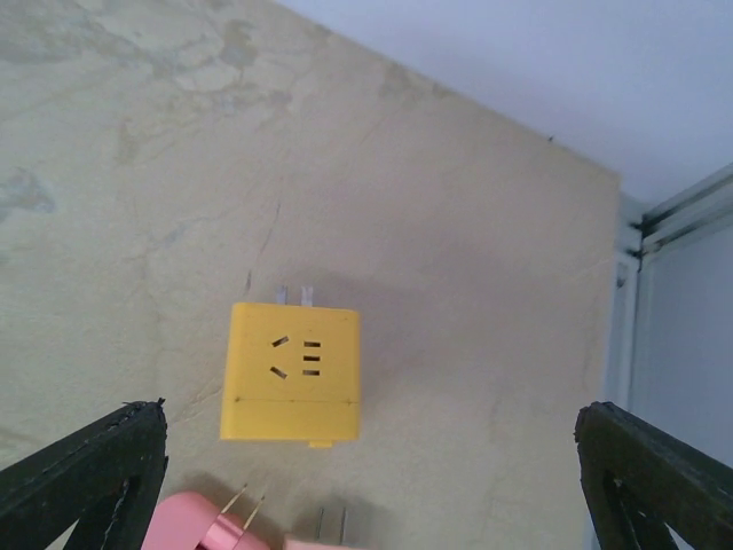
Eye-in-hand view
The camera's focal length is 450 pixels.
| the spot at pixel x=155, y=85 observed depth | 298 millimeters |
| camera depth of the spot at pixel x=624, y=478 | 76 millimeters |
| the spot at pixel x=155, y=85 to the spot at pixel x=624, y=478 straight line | 331 millimeters |
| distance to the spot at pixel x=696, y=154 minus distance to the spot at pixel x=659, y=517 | 281 millimeters |
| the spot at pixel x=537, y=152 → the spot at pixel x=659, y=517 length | 345 millimeters |
